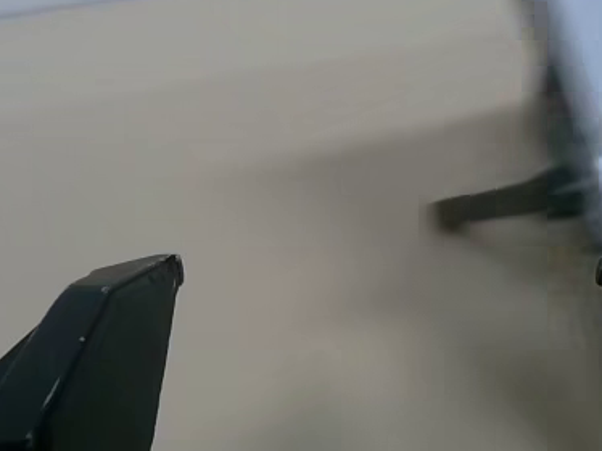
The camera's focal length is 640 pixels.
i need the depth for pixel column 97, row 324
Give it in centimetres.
about 7.2 cm
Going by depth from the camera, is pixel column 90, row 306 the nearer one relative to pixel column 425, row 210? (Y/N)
Y
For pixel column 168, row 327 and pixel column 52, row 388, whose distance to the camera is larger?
pixel column 168, row 327
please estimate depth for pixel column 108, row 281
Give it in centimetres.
about 8.1 cm
